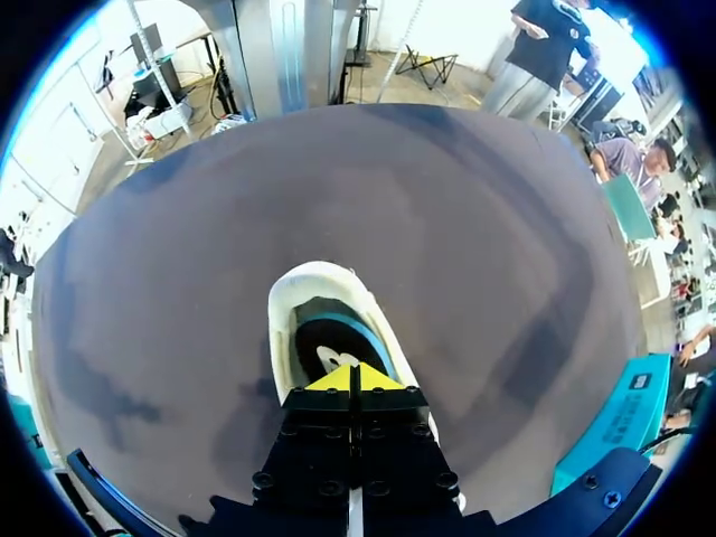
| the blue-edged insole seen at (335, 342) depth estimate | 12.0 cm |
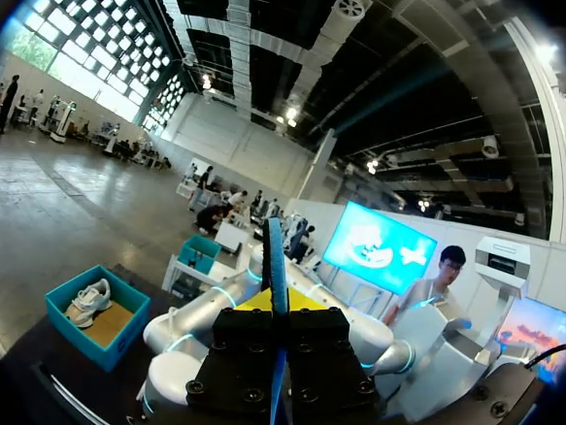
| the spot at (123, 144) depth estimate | 596.3 cm |
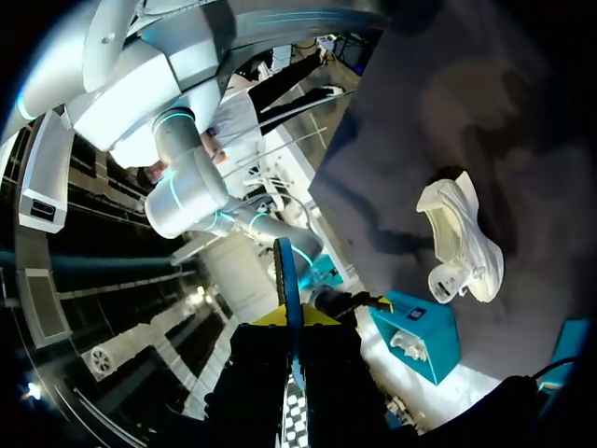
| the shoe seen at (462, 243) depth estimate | 23.1 cm |
